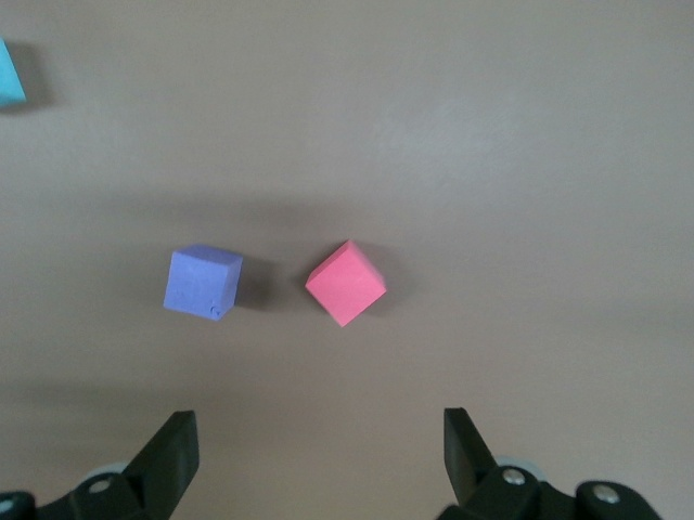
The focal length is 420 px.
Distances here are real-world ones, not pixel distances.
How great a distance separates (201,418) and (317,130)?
382mm

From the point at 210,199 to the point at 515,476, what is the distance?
0.435 m

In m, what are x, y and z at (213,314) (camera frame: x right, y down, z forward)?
(-0.143, 0.056, 0.439)

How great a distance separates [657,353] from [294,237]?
0.448 m

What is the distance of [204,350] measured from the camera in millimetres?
510

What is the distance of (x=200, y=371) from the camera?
516 millimetres

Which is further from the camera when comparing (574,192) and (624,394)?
(624,394)

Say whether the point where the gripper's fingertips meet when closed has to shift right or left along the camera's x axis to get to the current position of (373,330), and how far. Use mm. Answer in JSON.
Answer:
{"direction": "right", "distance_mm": 39}

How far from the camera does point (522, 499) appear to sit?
0.095 meters

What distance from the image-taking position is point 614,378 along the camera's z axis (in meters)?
0.499

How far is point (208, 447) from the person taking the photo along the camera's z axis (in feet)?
1.767

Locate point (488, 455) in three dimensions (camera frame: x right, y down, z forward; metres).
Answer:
(0.039, 0.054, 0.117)

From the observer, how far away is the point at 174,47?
1.436ft

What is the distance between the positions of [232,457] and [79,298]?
0.275m

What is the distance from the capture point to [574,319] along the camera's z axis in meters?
0.486

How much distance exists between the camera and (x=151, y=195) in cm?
47.2

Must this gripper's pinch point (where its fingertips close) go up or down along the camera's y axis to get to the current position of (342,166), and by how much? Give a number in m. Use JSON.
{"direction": "up", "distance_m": 0.164}

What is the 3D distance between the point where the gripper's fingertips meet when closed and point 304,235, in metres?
0.328

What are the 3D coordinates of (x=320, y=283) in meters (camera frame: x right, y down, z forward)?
(-0.030, 0.022, 0.428)

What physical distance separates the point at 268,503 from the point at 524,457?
0.338 metres

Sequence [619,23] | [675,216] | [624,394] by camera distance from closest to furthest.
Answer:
1. [619,23]
2. [675,216]
3. [624,394]

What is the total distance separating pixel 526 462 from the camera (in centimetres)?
52.4

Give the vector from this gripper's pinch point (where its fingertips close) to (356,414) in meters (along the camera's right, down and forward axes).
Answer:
(0.019, 0.130, 0.358)

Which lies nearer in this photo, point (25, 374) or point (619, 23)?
point (619, 23)

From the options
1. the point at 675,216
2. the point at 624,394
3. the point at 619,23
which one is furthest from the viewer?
the point at 624,394

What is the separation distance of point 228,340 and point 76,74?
337 mm

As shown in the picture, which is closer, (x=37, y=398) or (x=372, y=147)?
(x=372, y=147)
